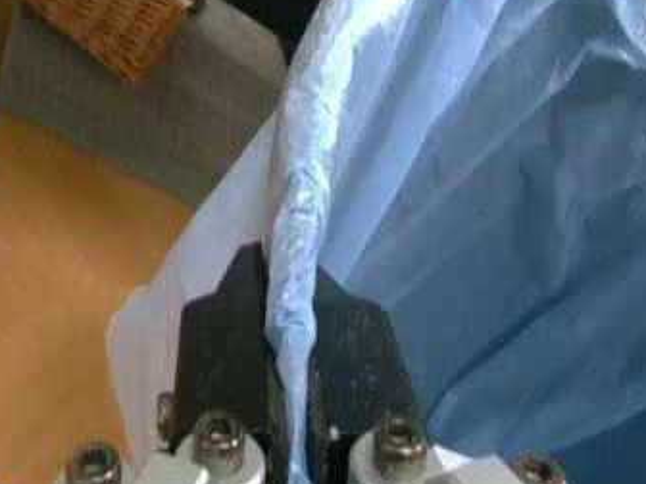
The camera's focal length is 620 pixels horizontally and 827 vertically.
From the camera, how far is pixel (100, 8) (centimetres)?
approx. 100.4cm
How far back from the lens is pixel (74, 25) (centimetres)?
approx. 101.7cm
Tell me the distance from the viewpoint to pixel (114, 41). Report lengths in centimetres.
approx. 104.3cm
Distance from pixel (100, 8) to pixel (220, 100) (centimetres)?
approx. 30.6cm
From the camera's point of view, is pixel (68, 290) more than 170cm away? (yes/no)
no
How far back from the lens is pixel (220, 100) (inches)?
approx. 49.4in
